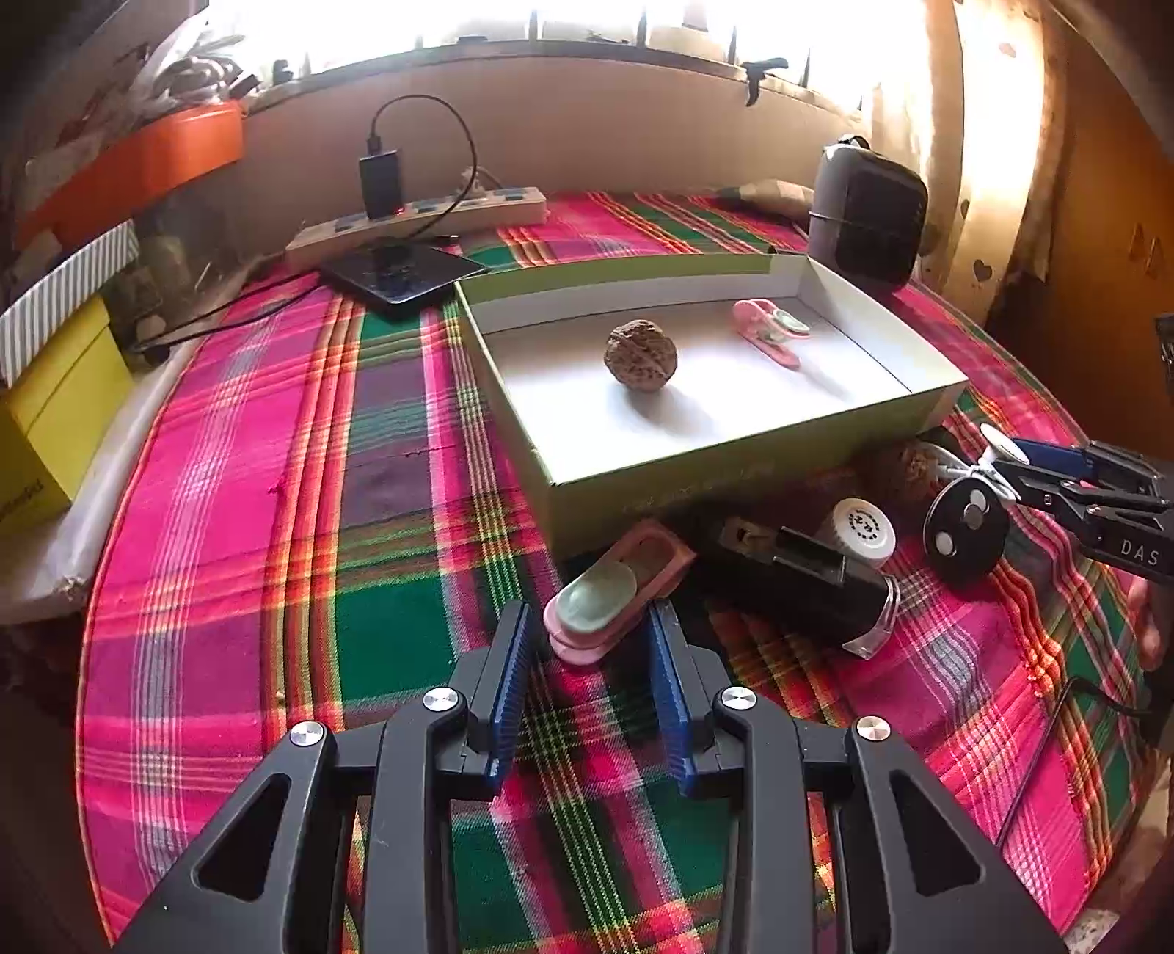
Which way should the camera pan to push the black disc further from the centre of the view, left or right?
Left.

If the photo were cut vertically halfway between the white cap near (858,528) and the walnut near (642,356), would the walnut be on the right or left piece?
Left.

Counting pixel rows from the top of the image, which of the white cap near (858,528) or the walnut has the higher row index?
The white cap.

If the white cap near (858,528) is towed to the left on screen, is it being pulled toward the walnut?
Yes.

